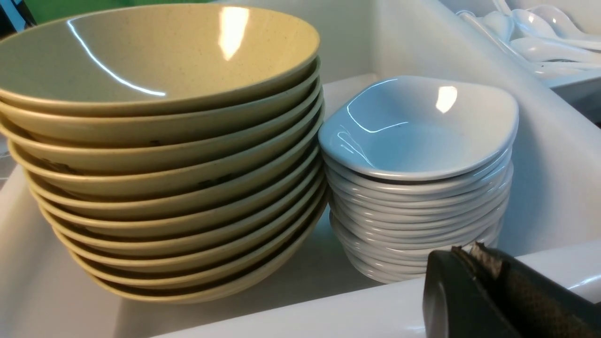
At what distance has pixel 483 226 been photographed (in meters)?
0.260

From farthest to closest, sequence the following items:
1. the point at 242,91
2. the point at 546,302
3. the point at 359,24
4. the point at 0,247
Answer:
the point at 359,24
the point at 0,247
the point at 242,91
the point at 546,302

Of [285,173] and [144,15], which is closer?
[285,173]

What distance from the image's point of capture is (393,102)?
320 mm

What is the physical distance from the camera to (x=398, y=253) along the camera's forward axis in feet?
0.865

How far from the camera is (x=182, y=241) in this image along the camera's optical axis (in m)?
0.226

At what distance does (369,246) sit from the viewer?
0.901ft

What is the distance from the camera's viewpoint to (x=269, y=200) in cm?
24.5

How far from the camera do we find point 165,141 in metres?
0.197

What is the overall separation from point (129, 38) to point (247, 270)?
229mm

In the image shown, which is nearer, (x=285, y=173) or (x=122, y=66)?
(x=285, y=173)

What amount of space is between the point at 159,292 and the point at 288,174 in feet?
0.342

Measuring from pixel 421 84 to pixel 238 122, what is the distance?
0.554 ft

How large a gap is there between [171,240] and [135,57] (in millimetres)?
200

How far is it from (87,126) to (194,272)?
98 mm

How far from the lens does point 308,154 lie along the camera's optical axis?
269 mm

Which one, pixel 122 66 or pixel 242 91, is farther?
pixel 122 66

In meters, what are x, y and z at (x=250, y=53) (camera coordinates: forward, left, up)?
(0.354, 0.043, 0.101)

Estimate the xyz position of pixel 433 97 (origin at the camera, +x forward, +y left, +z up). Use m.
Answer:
(0.314, -0.097, 0.057)

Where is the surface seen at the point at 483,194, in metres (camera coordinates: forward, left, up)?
(0.252, -0.108, -0.012)

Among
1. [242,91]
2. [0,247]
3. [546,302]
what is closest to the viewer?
[546,302]

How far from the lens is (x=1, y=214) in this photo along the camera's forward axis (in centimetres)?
29.4
